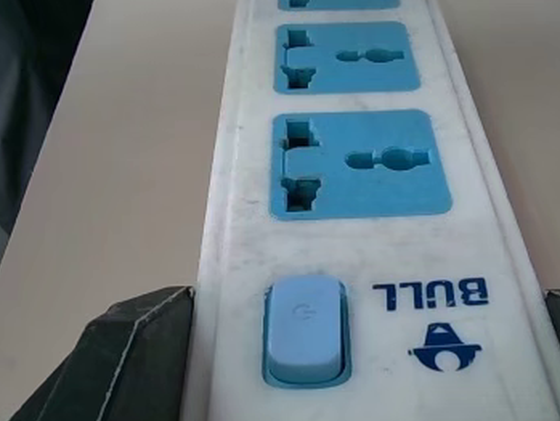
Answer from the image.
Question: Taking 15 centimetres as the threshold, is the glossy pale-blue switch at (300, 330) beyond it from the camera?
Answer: no

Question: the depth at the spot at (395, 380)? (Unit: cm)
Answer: 8.5 centimetres

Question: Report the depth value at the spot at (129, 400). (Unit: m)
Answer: 0.069 metres

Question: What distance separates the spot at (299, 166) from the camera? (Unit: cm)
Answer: 12.1 centimetres

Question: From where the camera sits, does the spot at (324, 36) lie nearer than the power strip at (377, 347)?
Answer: no

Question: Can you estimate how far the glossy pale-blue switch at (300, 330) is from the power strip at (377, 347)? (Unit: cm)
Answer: 1.1 centimetres

